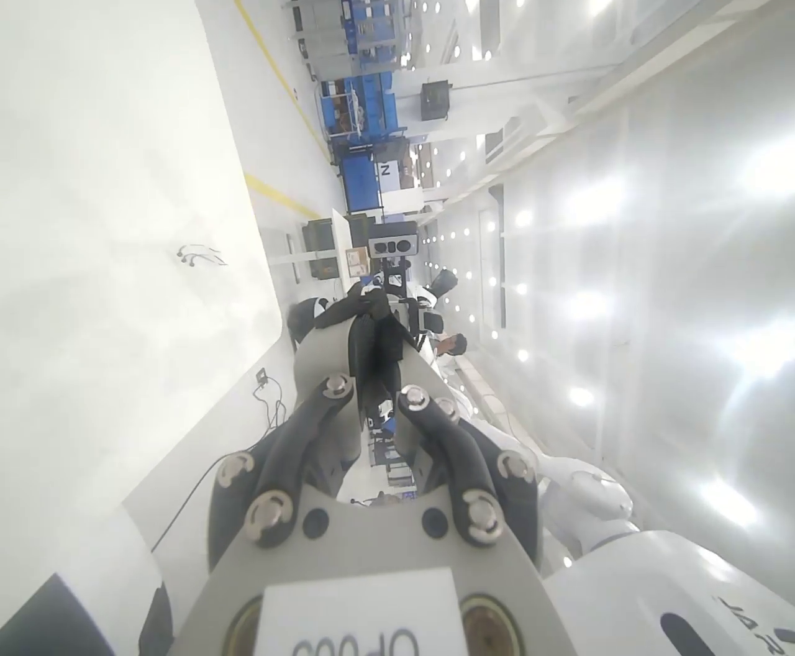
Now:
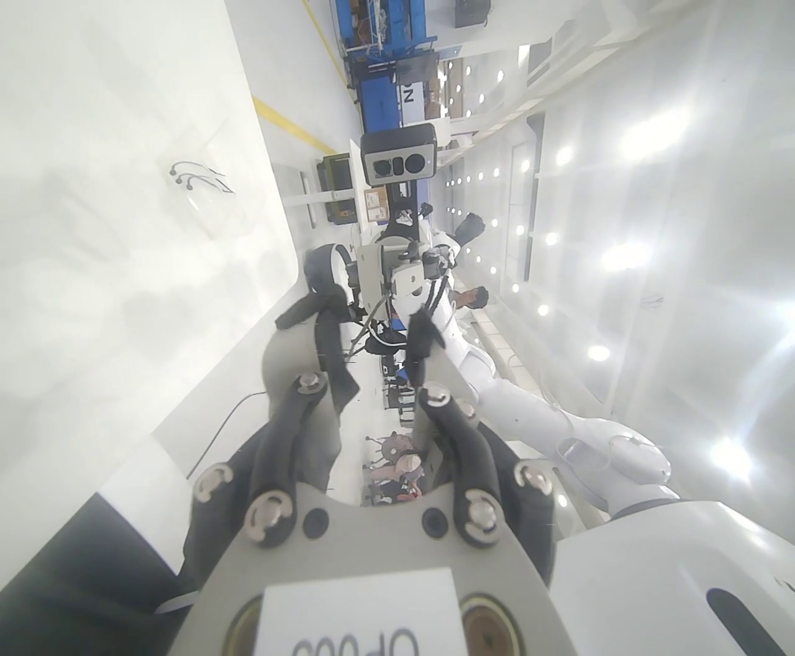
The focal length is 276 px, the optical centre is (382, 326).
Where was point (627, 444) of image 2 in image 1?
[589, 480]
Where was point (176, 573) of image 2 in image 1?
out of view
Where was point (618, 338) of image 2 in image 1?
[595, 381]
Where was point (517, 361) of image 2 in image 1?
[502, 407]
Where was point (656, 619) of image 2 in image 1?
[620, 652]
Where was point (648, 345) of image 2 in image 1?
[623, 386]
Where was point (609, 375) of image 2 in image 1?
[594, 419]
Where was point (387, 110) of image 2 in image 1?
[367, 181]
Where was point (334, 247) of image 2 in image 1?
[317, 301]
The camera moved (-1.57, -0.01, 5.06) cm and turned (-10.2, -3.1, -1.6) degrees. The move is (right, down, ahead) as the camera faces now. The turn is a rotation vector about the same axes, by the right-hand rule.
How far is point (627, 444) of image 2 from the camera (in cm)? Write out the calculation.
Match in image 1: (589, 480)
Lens distortion: small
With the camera's turn undone = (589, 480) rotated by (10.2, 3.1, 1.6) degrees = (592, 431)
Shift in x = 592 - 627 = -35 px
Pixels from centre = 592 - 382 = 210 px
Depth = (focal length * move right - pixels from centre * move ahead) / shift = (276 * (-1.57) - 210 * 5.06) / (-35) = (-433.32 - 1062.6) / (-35) = -1495.92 / (-35) = 42.7 cm
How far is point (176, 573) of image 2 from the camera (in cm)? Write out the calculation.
Match in image 1: out of view, so can't triangulate
Depth ≈ 56.6 cm
